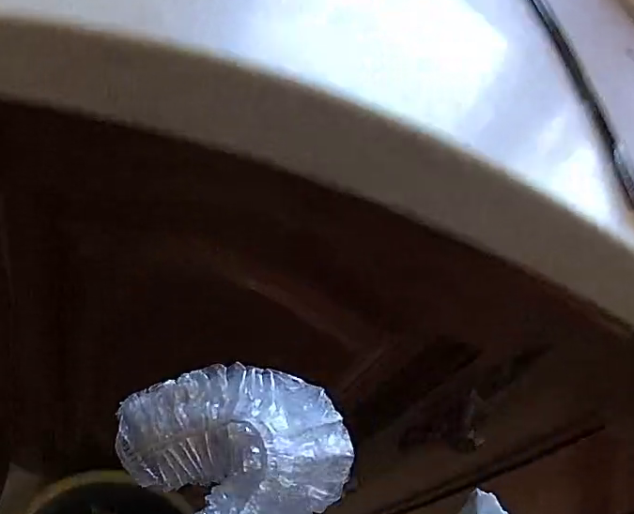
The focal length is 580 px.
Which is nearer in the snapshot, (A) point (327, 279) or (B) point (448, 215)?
(B) point (448, 215)

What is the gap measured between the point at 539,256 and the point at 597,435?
0.667 feet

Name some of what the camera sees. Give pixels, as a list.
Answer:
- crumpled clear plastic wrap (240, 448)

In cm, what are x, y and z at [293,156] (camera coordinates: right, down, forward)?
(-0.7, -3.5, 20.0)

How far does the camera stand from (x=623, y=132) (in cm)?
26.6

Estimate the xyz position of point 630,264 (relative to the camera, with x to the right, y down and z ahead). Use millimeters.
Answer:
(130, -6, 218)

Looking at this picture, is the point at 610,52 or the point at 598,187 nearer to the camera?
the point at 598,187

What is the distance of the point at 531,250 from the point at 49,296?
10.16 inches

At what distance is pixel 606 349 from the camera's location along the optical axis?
0.260m

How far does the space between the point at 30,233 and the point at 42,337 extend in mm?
125

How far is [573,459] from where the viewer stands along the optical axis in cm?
39.1

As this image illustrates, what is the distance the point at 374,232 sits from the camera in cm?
23.1

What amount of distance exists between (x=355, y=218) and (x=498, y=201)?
0.181ft

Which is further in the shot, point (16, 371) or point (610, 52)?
point (16, 371)

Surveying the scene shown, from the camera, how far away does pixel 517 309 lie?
0.253m

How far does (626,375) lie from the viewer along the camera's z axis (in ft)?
0.910

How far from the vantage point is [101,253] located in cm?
27.2

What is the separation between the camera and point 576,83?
0.294 meters
